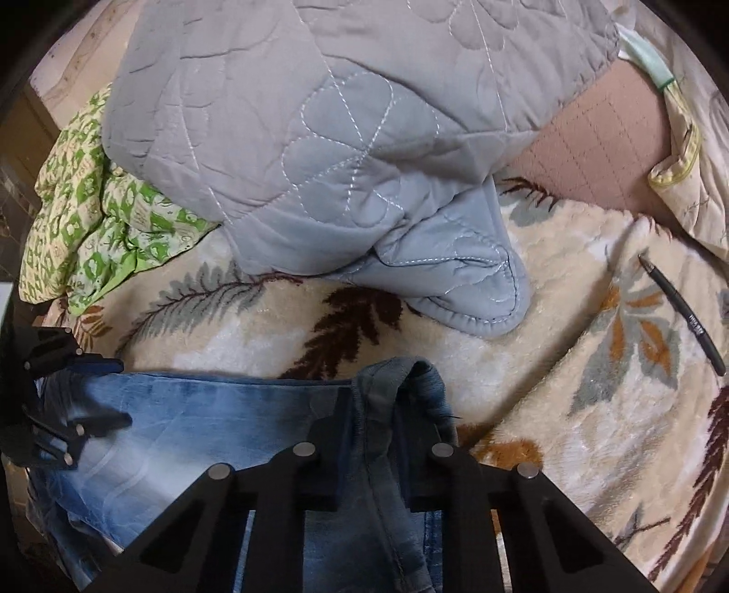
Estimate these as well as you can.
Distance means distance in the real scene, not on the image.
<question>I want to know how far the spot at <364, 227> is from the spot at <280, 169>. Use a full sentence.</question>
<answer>The spot at <364, 227> and the spot at <280, 169> are 5.0 centimeters apart.</answer>
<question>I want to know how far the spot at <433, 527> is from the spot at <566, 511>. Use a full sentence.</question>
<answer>The spot at <433, 527> and the spot at <566, 511> are 8.3 centimeters apart.</answer>
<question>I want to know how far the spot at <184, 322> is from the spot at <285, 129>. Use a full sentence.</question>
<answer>The spot at <184, 322> and the spot at <285, 129> are 17.6 centimeters apart.</answer>
